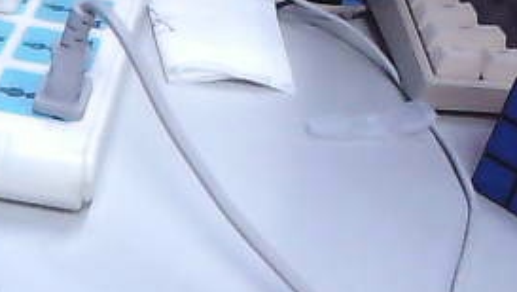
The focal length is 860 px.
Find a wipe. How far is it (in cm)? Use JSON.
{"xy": [214, 21], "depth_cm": 47.4}
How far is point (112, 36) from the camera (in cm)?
39.6
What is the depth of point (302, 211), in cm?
36.0
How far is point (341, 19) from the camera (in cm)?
49.3
